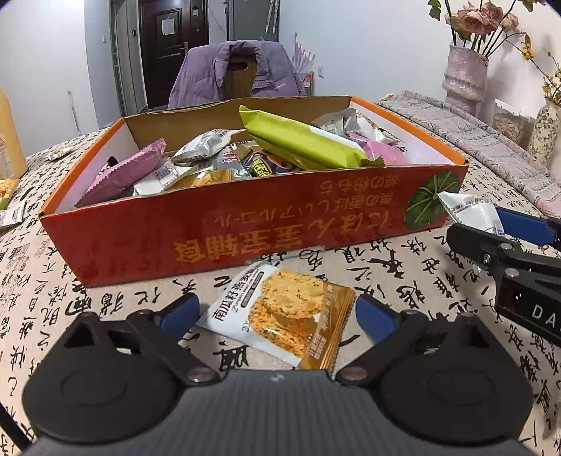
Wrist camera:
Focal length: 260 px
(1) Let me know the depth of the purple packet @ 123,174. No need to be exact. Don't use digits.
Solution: sixteen centimetres
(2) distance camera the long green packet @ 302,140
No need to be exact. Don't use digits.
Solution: nineteen centimetres
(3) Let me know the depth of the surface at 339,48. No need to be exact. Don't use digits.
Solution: one hundred thirty-two centimetres
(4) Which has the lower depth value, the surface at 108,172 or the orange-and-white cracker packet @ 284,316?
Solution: the orange-and-white cracker packet @ 284,316
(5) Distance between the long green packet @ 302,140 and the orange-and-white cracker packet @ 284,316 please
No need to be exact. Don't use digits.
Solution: thirteen centimetres
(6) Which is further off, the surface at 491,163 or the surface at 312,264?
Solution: the surface at 491,163
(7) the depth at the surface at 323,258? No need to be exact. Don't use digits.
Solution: nineteen centimetres
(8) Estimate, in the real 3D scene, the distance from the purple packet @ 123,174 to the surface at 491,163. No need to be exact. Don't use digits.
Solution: fifty-three centimetres
